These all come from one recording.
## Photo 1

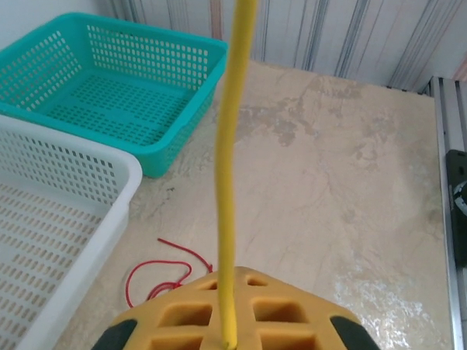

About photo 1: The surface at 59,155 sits 37.6cm from the camera.
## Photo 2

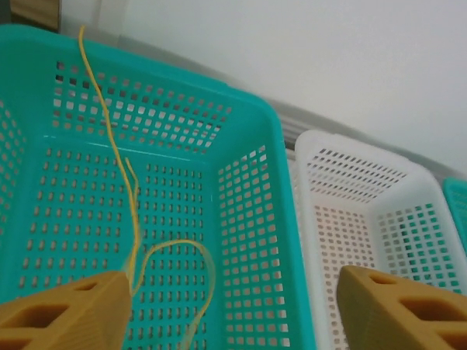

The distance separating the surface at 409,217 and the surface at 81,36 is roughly 47.5cm.
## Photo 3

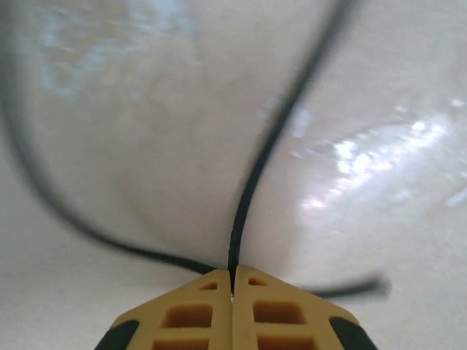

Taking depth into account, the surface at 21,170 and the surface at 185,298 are 5.9cm apart.
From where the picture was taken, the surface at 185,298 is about 7.3cm away.
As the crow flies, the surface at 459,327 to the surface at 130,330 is 11.6cm.
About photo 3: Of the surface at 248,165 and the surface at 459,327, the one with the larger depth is the surface at 459,327.
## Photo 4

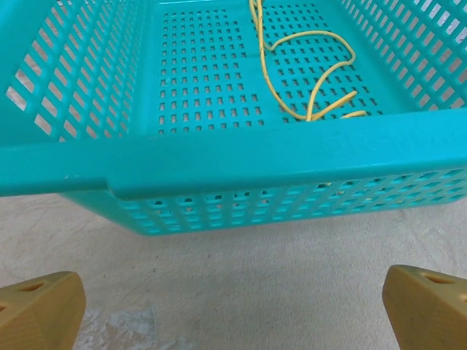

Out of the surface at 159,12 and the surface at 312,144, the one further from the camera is the surface at 159,12.
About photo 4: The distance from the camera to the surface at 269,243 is 16.8cm.
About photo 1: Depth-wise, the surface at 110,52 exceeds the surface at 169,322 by 50.9cm.
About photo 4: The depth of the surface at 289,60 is 26.5cm.
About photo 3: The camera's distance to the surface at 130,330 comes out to 6.0cm.
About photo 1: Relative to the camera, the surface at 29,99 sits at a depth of 51.8cm.
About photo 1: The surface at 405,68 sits 62.3cm from the camera.
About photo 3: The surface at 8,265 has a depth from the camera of 9.4cm.
